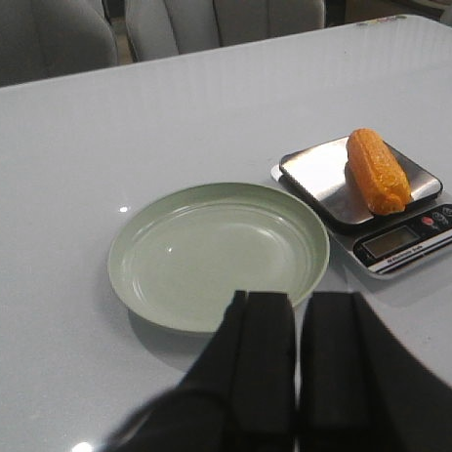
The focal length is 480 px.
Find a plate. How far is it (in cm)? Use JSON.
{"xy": [210, 241], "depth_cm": 46.9}
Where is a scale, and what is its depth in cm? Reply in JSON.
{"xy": [390, 244], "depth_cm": 44.8}
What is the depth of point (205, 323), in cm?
38.8
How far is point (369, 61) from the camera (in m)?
0.874
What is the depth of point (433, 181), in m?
0.509
